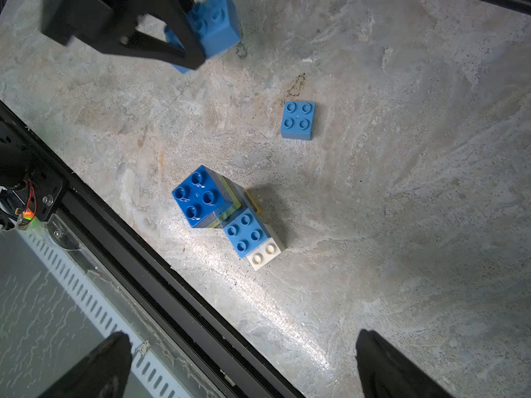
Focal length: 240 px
In a straight line, how far is the square brick at pixel (297, 120) from the fingertips? ~21.1 cm
